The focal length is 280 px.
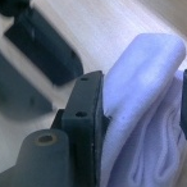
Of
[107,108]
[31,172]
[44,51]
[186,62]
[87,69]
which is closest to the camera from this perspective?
[31,172]

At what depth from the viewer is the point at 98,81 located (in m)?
0.089

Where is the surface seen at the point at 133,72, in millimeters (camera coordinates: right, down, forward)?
(15, -8, 99)

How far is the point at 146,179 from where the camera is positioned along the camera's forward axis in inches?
3.96

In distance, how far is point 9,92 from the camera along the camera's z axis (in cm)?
10.9

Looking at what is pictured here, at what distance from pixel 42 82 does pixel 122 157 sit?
0.096 meters

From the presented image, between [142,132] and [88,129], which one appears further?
[142,132]

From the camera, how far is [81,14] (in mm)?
197

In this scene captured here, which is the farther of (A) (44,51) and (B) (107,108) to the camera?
(A) (44,51)

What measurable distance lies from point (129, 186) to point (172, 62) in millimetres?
47

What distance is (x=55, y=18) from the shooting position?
20.5 cm

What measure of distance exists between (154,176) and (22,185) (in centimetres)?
5.8

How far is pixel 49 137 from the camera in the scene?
0.068m

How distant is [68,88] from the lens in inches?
6.82

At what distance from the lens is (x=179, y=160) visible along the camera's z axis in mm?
105

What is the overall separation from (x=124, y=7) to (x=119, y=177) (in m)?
0.124

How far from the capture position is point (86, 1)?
20.1cm

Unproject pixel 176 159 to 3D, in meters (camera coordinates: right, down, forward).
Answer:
(0.030, 0.024, 0.101)

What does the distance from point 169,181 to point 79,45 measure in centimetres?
11.2

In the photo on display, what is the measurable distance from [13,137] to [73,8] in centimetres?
9.9

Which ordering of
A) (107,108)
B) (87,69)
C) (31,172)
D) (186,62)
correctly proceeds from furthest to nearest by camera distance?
(87,69)
(186,62)
(107,108)
(31,172)

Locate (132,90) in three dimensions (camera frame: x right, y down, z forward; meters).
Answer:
(0.014, -0.001, 0.095)

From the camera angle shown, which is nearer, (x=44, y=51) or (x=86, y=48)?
(x=44, y=51)
